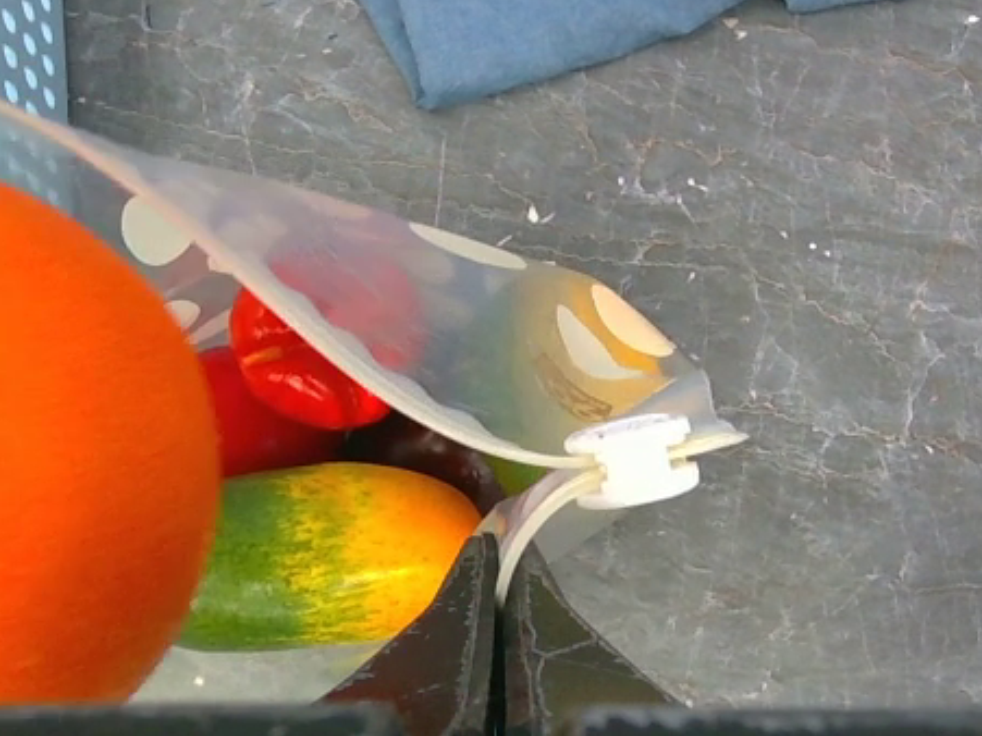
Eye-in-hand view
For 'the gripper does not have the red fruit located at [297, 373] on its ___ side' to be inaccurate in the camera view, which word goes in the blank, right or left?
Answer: left
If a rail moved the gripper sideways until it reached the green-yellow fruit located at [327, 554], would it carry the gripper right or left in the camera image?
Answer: left
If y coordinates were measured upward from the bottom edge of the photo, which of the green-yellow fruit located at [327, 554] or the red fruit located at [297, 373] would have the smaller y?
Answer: the green-yellow fruit
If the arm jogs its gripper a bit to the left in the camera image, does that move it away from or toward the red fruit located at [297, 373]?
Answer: toward
